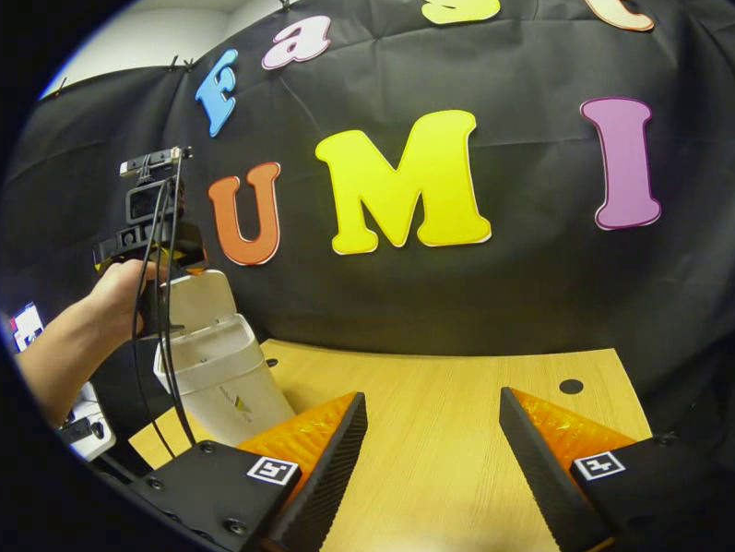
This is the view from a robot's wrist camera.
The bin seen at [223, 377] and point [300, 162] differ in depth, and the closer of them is the bin seen at [223, 377].
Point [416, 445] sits 46.6 cm from the camera.
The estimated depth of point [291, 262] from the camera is 76.5 cm.
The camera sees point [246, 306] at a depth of 93.2 cm.
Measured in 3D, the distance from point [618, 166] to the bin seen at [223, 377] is 80.8 cm.
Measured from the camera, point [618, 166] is 35.8 cm away.
